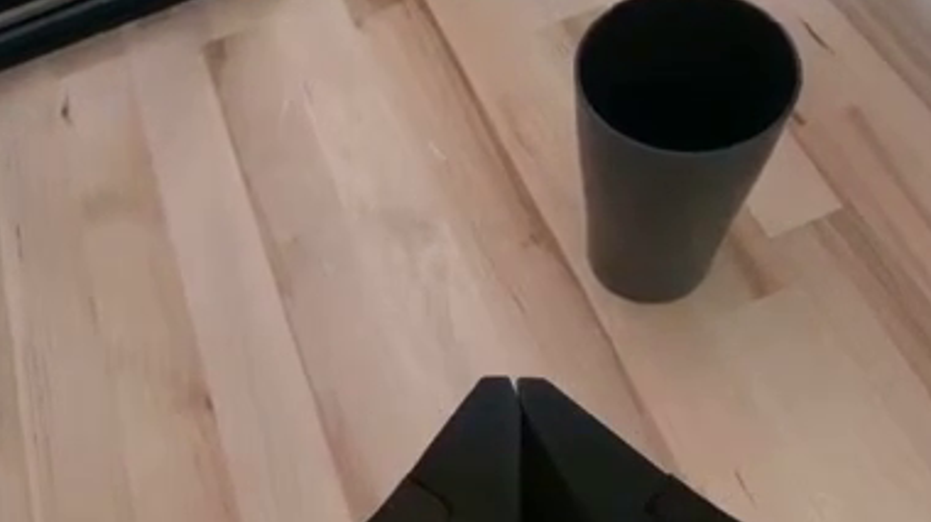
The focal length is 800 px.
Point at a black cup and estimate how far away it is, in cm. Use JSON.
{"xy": [687, 57], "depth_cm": 30.9}
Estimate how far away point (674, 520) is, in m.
0.066
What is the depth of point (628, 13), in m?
0.293
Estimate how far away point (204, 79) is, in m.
0.479
